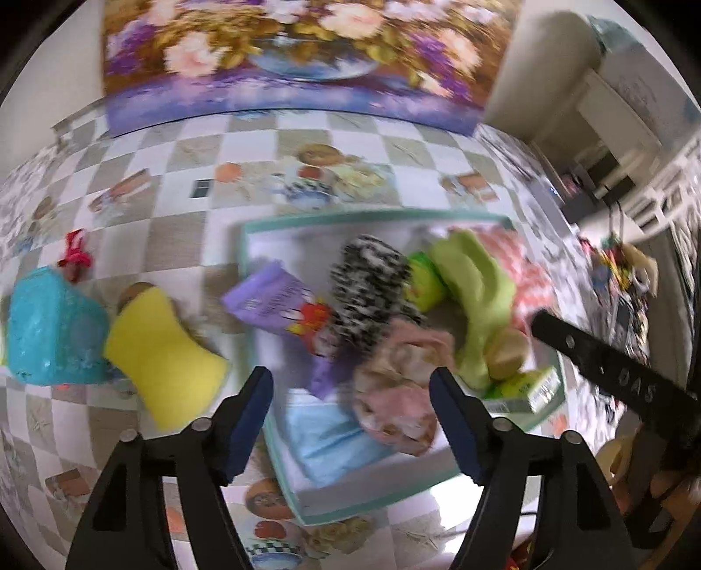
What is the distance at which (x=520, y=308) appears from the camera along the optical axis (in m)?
0.213

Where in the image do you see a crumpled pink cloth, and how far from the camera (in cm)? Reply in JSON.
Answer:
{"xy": [394, 386], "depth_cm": 15.0}

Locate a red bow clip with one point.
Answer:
[75, 257]

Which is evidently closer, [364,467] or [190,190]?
[364,467]

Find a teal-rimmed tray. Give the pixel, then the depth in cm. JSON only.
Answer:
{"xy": [373, 216], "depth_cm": 23.1}

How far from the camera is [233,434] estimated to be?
0.071 meters

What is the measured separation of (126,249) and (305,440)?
0.240 m

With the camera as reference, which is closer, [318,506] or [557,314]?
[318,506]

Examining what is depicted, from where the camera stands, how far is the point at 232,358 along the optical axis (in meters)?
0.191

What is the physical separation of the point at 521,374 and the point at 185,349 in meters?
0.276

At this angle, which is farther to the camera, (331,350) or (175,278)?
(175,278)

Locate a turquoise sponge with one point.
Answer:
(48,329)

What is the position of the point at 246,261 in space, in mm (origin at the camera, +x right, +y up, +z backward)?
(-78, 30, -193)

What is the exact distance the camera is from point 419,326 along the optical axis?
0.574 ft

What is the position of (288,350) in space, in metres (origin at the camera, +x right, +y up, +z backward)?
(-0.047, -0.037, -0.200)

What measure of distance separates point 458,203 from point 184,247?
1.002 ft

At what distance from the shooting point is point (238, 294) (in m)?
0.162

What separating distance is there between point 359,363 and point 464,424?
0.119m

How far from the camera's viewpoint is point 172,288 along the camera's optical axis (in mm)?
195

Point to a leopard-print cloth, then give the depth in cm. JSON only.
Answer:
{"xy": [368, 281], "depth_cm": 16.9}

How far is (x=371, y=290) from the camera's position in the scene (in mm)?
173

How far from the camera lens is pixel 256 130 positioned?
0.268 meters

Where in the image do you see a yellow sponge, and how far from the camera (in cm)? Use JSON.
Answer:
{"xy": [162, 351], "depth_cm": 15.3}
